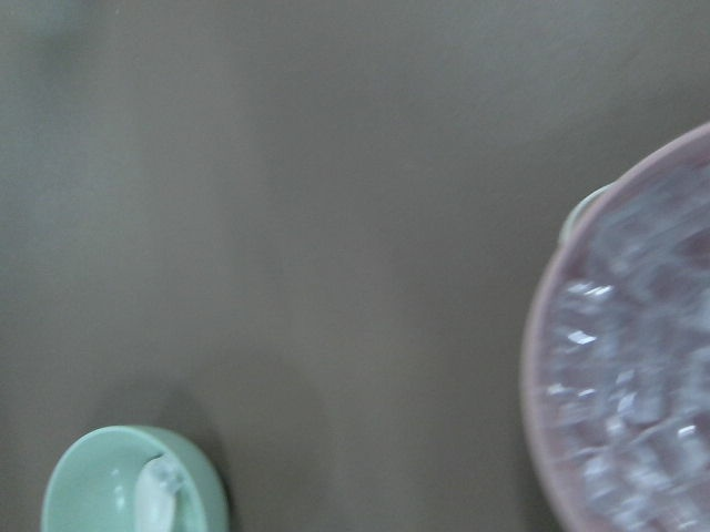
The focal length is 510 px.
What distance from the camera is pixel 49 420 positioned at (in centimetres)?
42.1

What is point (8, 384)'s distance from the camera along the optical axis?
441 mm

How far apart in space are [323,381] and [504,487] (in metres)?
0.126

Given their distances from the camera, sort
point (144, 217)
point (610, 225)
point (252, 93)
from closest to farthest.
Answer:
point (610, 225) < point (252, 93) < point (144, 217)

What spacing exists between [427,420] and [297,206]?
0.541ft

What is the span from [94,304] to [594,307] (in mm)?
366

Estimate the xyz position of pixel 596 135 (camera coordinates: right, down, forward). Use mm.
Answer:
(137, -74, 293)

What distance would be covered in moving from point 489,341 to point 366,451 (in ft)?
0.345

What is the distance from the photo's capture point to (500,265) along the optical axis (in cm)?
30.6

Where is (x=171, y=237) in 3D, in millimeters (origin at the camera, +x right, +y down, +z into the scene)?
(-141, -20, 390)

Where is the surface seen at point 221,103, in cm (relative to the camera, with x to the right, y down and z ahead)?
(-10.1, -12.0, 38.3)

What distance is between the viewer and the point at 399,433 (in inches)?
12.56

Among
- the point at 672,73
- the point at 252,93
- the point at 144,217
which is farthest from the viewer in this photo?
the point at 144,217

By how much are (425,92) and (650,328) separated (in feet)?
0.636

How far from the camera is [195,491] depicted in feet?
1.005

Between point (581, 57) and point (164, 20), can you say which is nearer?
point (581, 57)

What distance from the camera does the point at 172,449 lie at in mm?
316

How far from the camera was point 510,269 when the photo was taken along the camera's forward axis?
0.303m

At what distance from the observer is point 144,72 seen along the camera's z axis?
41.1cm

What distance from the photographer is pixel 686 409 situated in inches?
8.58

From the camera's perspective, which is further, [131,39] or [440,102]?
[131,39]

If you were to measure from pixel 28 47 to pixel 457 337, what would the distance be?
0.457 meters
